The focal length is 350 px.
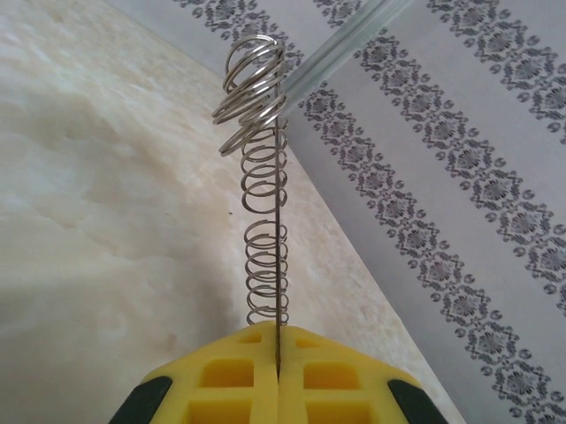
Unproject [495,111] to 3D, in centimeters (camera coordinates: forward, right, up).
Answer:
(51.8, 32.9, 15.5)

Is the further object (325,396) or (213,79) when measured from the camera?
(213,79)

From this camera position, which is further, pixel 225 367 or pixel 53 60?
pixel 53 60

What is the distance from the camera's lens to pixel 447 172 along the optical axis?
0.544 m

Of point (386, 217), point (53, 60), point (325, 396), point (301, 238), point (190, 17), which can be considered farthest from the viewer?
point (386, 217)

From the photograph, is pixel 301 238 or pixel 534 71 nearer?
pixel 301 238

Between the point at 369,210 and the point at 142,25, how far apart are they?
1.420ft

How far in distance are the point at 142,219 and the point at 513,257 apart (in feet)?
1.681

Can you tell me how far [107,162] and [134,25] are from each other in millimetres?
248

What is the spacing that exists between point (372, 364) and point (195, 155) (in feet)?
0.851

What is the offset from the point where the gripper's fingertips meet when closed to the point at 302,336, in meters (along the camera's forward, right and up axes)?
(-0.011, 0.005, 0.005)

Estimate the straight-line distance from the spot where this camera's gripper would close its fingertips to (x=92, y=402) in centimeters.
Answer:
8.0

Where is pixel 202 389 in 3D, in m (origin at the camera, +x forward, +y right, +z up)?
(0.061, -0.013, -0.031)

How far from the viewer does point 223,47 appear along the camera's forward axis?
1.722 ft

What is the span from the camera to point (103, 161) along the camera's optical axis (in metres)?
0.205

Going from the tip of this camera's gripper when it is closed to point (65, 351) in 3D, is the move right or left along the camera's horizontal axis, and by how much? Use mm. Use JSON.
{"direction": "left", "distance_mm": 79}

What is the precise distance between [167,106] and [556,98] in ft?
1.717

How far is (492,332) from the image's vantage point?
1.638 ft

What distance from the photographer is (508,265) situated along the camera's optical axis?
0.497 meters

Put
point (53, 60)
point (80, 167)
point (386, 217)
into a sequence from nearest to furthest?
point (80, 167) < point (53, 60) < point (386, 217)

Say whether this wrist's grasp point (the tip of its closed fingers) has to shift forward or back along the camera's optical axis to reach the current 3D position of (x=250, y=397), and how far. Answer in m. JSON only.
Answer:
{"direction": "back", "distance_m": 0.034}

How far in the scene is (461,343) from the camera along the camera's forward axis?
517mm

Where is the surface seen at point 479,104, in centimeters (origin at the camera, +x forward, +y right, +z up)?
(52.9, 31.1, 16.9)

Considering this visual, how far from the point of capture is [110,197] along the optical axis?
0.191 meters

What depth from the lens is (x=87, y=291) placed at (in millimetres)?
148

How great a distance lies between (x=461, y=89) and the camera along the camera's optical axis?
543 mm

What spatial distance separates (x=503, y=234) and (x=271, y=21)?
1.544 feet
